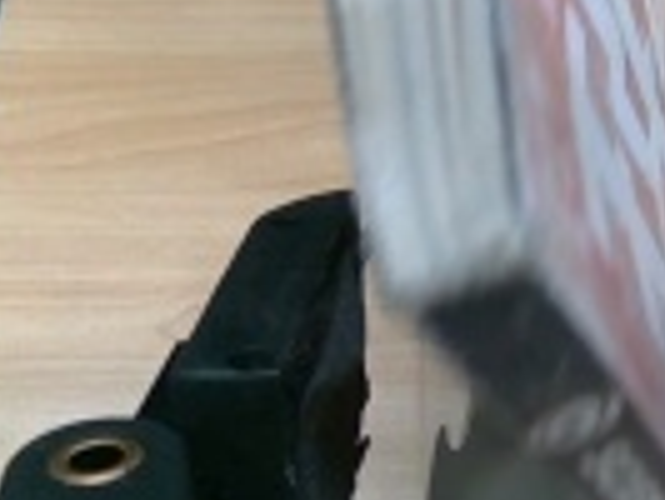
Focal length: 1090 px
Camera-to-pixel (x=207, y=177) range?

0.337 m

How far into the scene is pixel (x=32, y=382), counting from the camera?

0.298 m

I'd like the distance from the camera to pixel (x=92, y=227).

0.326 m

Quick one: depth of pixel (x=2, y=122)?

0.348 m

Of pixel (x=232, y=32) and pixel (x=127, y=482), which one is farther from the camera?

pixel (x=232, y=32)

